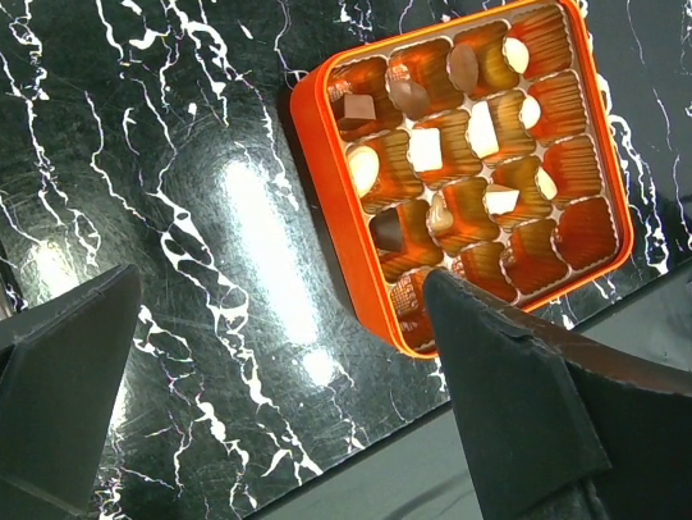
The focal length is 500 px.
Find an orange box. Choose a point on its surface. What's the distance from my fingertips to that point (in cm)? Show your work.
Where the fingertips would meet: at (283, 282), depth ≈ 14.9 cm
Orange box: at (545, 263), depth ≈ 34.0 cm
Ahead = object depth - fingertip depth = 34.0 - 14.9 = 19.1 cm
Right of the fingertips ≈ 17.7 cm
Down from the fingertips ≈ 1.2 cm
Total distance = √(ahead² + right² + down²) = √(19.1² + 17.7² + 1.2²) = 26.1 cm
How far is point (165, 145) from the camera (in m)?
0.302
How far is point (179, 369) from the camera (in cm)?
31.1
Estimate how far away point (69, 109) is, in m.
0.286
